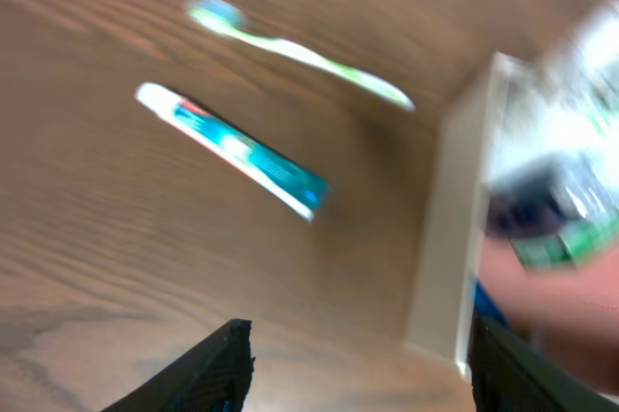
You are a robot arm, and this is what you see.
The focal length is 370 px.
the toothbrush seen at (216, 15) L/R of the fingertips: Left.
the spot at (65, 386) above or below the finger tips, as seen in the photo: Below.
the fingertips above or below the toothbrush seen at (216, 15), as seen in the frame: Below.
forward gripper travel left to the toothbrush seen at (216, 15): 10.3 inches.
